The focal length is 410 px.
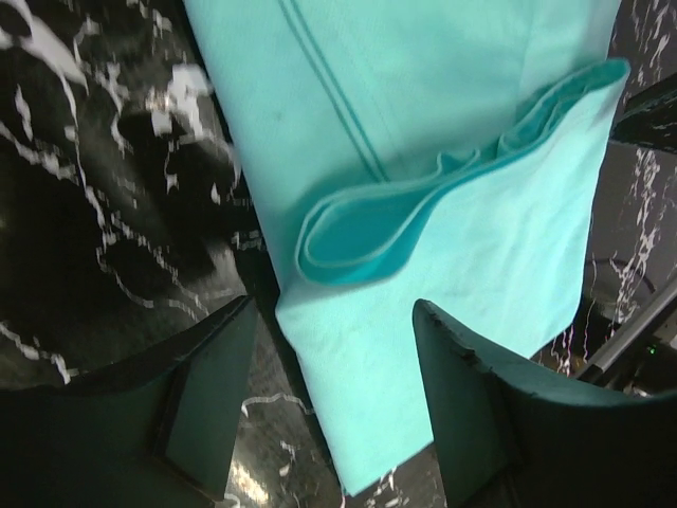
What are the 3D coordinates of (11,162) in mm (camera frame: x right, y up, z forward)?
(-93, 27, 116)

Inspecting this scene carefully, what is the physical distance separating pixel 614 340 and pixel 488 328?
280 mm

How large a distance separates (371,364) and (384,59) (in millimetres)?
141

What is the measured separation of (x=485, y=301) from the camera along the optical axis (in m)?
0.248

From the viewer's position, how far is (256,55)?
135 millimetres

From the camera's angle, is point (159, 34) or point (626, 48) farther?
point (626, 48)

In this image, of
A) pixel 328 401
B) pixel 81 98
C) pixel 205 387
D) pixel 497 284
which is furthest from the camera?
pixel 497 284

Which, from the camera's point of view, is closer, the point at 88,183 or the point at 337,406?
the point at 88,183

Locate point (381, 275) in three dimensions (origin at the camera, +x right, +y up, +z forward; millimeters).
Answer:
(17, -7, 173)

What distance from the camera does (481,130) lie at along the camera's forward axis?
19.5 cm

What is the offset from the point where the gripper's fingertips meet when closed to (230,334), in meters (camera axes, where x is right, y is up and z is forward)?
(-0.030, -0.003, -0.031)

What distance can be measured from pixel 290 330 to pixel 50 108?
0.110m

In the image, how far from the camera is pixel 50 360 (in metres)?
0.140

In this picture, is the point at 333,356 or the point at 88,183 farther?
the point at 333,356

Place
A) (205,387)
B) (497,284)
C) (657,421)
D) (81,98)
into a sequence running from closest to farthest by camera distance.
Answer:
1. (657,421)
2. (205,387)
3. (81,98)
4. (497,284)

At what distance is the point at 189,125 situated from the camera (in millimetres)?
138

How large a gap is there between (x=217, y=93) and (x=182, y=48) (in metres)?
0.017

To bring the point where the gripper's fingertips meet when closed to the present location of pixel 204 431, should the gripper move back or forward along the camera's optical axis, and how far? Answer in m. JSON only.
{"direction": "back", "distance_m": 0.051}

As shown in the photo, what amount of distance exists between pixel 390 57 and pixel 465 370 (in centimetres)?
12.4

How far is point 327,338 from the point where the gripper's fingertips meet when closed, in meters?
0.040

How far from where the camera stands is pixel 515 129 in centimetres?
20.1

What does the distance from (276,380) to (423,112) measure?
14.1 centimetres

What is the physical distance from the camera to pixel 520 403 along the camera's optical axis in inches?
2.61

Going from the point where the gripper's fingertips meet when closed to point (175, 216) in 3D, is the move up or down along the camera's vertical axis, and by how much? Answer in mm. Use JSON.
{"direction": "up", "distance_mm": 34}

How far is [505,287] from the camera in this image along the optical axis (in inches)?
9.98

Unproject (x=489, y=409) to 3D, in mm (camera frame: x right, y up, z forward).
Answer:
(29, -29, 79)

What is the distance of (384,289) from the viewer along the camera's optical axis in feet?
0.636
